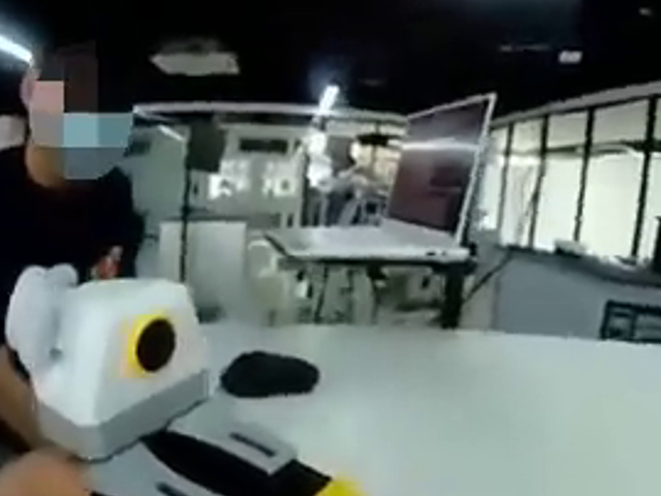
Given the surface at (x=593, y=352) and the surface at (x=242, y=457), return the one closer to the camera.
the surface at (x=242, y=457)

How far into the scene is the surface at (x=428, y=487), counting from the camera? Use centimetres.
34.1 cm

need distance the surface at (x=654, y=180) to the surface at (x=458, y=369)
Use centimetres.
421.2 cm

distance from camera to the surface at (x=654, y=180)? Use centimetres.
385.3 cm

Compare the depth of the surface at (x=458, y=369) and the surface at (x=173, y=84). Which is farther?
the surface at (x=173, y=84)

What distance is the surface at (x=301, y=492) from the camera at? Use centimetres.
19.1 cm

